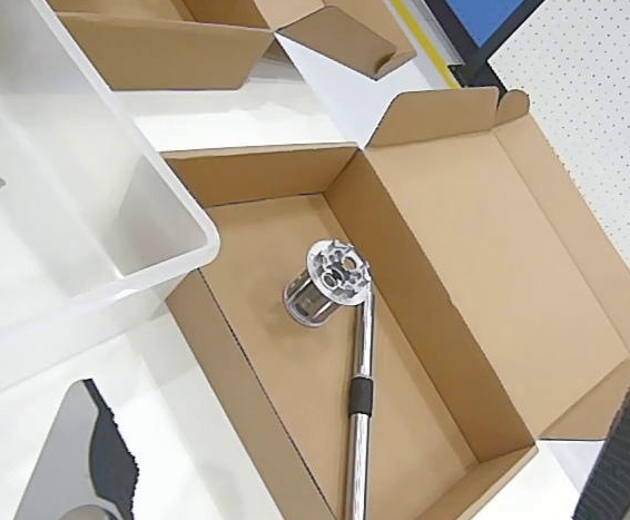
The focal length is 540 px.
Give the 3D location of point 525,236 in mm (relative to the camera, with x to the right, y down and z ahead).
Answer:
(210, -20, 521)

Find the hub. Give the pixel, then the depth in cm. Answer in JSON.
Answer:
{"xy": [326, 282], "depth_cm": 41.0}

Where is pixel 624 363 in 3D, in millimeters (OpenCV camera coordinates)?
(312, 108, 497)

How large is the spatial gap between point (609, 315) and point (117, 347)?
0.46 metres

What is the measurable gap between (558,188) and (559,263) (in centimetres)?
9.0

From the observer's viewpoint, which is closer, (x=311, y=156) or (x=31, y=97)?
(x=31, y=97)

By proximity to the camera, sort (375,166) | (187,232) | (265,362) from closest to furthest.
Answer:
(187,232) < (265,362) < (375,166)

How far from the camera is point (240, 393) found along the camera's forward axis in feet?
1.13

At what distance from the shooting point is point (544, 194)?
0.56m

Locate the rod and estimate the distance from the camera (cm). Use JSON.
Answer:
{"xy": [363, 428], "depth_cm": 39.5}

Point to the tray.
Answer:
(121, 105)

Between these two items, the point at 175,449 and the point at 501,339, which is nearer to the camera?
the point at 175,449

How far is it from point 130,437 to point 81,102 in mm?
206

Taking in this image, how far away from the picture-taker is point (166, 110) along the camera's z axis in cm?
50.3

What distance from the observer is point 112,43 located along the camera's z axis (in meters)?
0.45

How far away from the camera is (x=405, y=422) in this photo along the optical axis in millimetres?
428

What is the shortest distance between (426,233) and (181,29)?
26.2cm

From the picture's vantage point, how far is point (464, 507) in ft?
1.15

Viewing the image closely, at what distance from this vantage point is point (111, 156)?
35.5cm

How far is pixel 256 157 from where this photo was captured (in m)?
0.44
